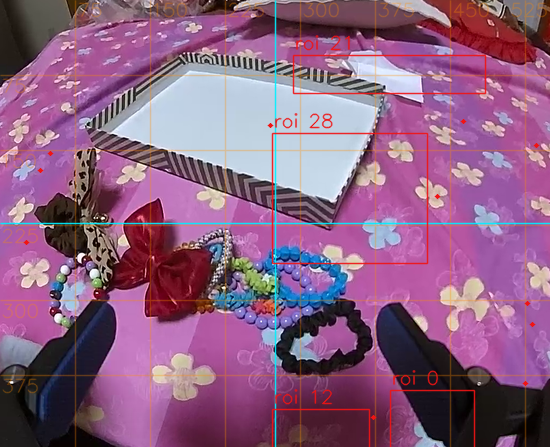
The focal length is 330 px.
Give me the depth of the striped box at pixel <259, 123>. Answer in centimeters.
40.0 centimetres
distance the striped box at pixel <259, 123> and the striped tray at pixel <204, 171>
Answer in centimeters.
12.5 centimetres
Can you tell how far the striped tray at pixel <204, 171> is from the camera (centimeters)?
31.3 centimetres
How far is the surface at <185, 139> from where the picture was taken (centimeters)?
38.7 centimetres
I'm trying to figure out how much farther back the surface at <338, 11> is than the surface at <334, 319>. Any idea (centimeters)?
30.7 centimetres
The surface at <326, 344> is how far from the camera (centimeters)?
23.5 centimetres
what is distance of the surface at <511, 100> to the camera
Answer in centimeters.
47.1 centimetres
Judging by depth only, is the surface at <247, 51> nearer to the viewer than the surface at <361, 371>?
no
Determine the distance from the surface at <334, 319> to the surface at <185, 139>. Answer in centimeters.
27.6 centimetres
